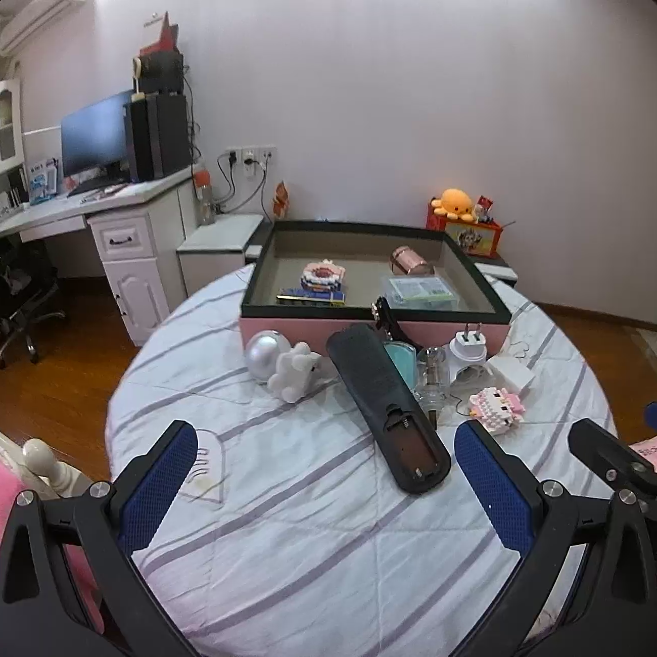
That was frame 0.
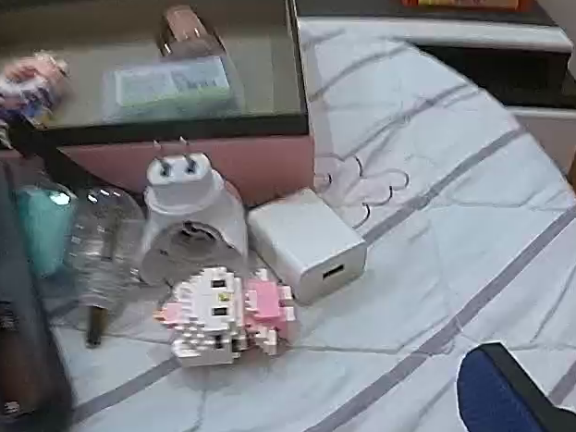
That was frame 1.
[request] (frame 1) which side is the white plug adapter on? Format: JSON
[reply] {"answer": "left"}
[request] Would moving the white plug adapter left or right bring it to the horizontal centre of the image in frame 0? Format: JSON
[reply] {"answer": "left"}
